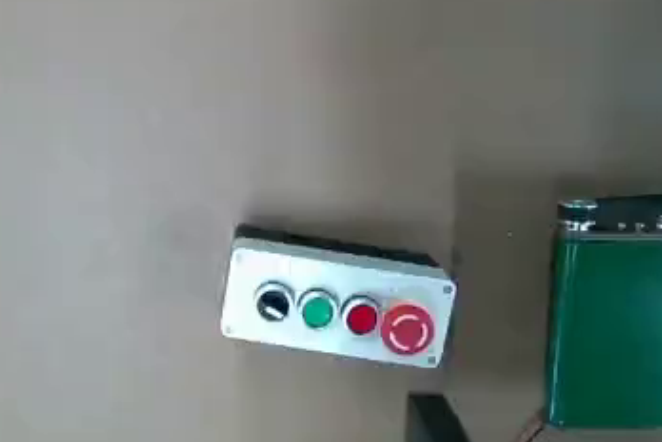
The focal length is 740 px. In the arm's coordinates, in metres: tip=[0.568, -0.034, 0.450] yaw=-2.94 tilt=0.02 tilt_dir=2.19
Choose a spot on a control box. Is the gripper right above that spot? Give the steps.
Control box: at (339, 311)
Going straight down, the gripper lands at: (228, 146)
Offset right in the image ~ 0.083 m
Offset up in the image ~ -0.116 m
Image right, in the arm's axes = (cos(yaw), sin(yaw)) = (cos(-2.94), sin(-2.94)) = (-0.980, -0.200)
Image up, in the arm's axes = (-sin(yaw), cos(yaw)) = (0.200, -0.980)
Move = offset right * image right + offset up * image up = 0.083 * (-0.980, -0.200) + (-0.116) * (0.200, -0.980) = (-0.105, 0.097) m
New position = tip + move = (0.568, -0.034) + (-0.105, 0.097) = (0.463, 0.063) m
Distance to move = sqrt((-0.105)**2 + 0.097**2) = 0.143 m
Lined up (within 0.02 m)? 0.143 >= 0.02, so no
